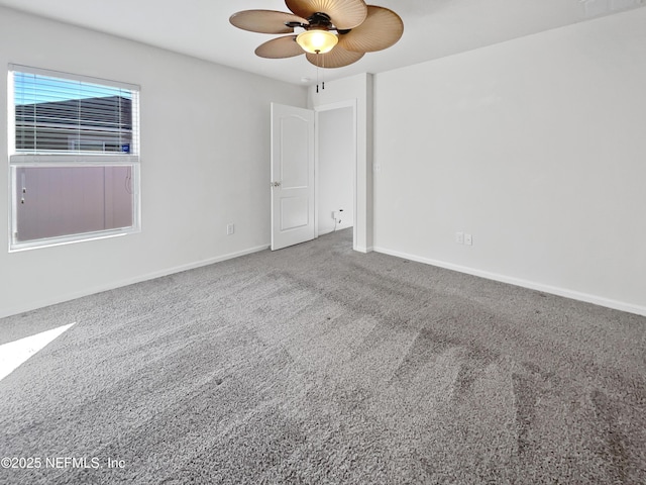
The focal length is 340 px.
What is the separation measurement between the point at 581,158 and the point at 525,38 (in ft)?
4.03

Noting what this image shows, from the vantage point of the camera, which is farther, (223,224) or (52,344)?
(223,224)

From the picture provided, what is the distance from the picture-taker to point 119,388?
1905mm

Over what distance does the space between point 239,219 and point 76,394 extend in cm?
296

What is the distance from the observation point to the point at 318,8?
1.88m

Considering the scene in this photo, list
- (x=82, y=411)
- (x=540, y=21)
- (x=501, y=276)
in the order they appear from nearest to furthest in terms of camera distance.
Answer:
(x=82, y=411) < (x=540, y=21) < (x=501, y=276)

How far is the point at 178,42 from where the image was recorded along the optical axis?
3.37 m

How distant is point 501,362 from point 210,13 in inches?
130

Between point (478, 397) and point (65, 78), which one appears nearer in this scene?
point (478, 397)

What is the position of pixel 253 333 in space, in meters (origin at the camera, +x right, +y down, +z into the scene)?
(-0.51, 0.67, 2.52)

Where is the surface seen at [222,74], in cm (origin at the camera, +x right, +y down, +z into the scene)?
(-121, -202, 412)

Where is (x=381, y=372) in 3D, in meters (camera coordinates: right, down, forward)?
(0.35, 0.77, 2.05)

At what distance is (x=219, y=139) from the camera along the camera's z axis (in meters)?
4.19

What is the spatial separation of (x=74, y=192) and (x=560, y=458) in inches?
160

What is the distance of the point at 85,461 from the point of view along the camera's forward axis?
4.69ft

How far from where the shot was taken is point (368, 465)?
1403 millimetres

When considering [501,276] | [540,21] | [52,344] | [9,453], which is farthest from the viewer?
[501,276]

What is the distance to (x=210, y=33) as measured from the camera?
3.12 m

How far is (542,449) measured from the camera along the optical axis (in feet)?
4.86

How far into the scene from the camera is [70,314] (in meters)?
2.84

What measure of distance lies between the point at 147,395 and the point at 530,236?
11.4 ft

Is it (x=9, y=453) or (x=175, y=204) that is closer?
(x=9, y=453)

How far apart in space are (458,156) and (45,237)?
417cm
